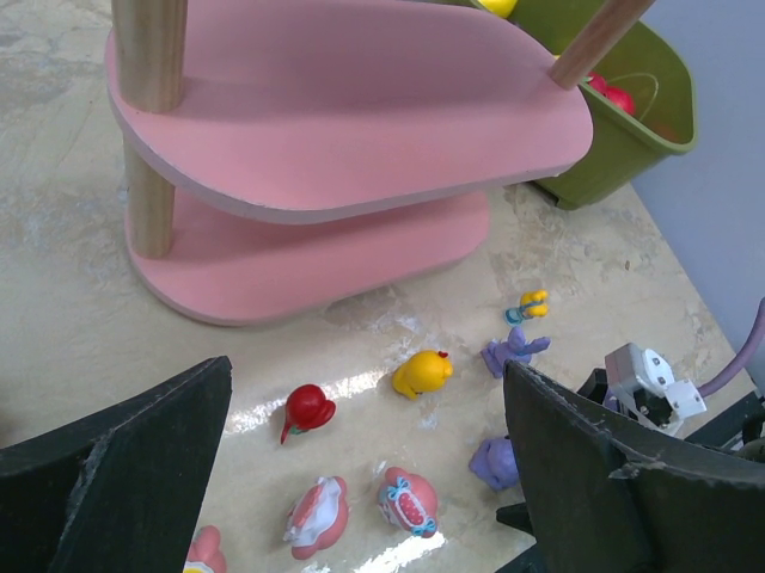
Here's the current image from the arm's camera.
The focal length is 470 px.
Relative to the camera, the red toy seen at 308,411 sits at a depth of 14.0 in.
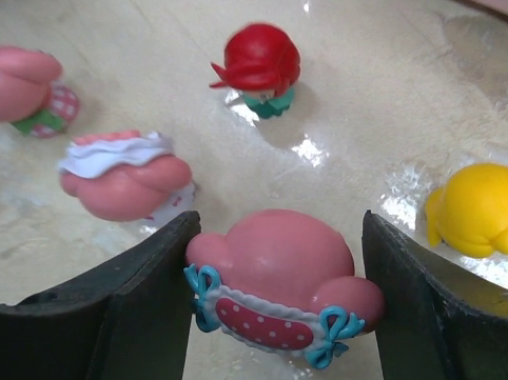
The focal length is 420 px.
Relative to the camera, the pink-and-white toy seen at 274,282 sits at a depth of 4.0 in.
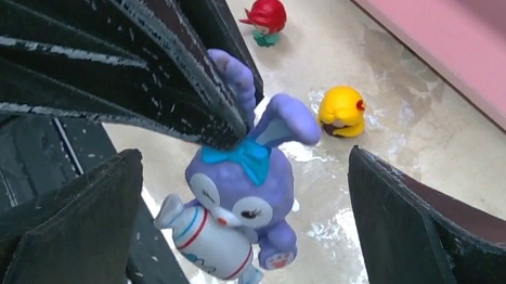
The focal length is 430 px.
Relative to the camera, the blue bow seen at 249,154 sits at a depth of 4.7 in.
